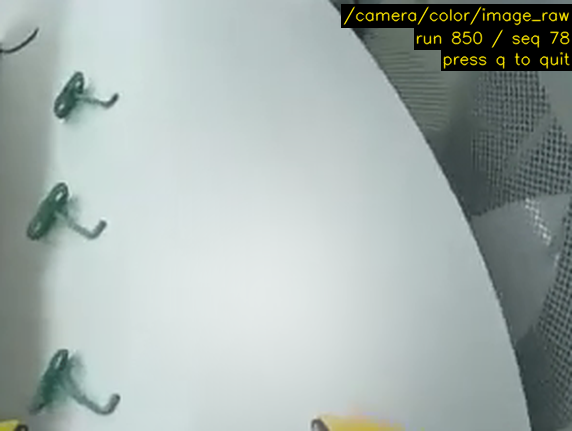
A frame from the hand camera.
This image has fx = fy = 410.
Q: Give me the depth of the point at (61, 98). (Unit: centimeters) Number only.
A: 28.8
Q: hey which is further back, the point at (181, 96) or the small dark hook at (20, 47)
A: small dark hook at (20, 47)
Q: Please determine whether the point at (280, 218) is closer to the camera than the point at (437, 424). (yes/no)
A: no
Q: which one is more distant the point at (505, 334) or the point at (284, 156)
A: point at (284, 156)
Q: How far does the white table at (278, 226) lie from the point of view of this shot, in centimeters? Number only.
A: 23.8
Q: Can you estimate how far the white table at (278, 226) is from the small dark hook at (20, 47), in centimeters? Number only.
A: 37.1
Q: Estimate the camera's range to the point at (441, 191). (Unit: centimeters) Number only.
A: 24.1
